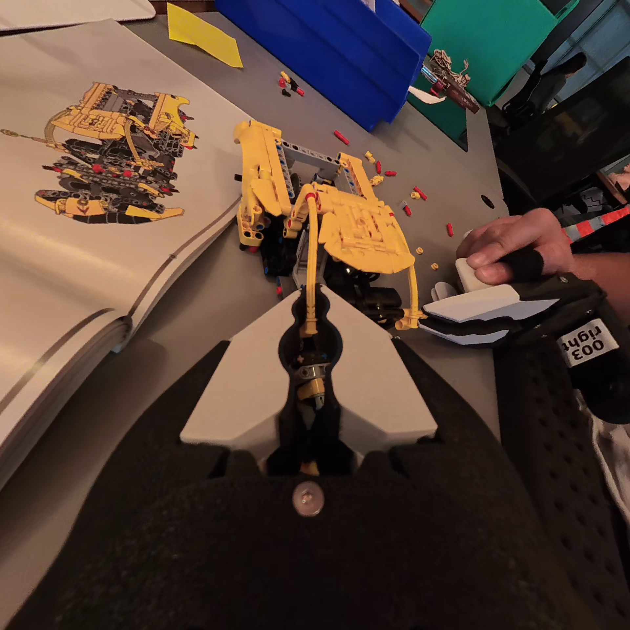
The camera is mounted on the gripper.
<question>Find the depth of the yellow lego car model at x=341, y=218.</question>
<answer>About 6.1 inches</answer>
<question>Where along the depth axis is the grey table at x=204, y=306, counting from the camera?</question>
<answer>About 6.4 inches</answer>
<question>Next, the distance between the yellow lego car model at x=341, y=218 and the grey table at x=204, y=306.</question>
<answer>About 3.9 inches</answer>
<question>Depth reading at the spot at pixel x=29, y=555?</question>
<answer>About 3.7 inches</answer>
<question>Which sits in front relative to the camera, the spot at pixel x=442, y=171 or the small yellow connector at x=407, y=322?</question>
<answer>The small yellow connector at x=407, y=322</answer>
